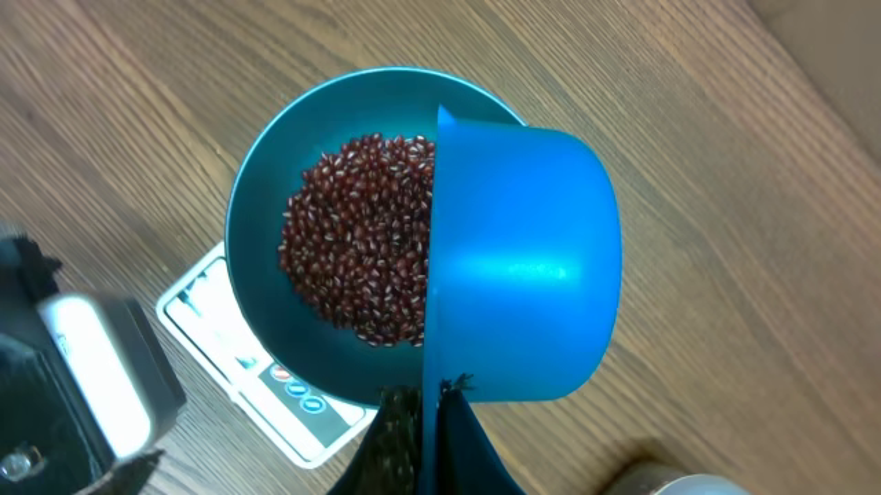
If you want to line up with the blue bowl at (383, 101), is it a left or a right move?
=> Left.
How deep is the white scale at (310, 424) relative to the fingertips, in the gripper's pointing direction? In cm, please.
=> Roughly 14.7 cm.
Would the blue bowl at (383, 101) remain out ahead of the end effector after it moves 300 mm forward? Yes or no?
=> No.
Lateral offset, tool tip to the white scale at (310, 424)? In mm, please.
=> 85 mm left.
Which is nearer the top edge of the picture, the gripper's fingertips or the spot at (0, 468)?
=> The gripper's fingertips.
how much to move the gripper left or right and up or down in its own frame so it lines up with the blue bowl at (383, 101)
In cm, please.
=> 3.0 cm left, then 4.2 cm up.
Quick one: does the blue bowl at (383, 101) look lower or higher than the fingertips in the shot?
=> Higher.
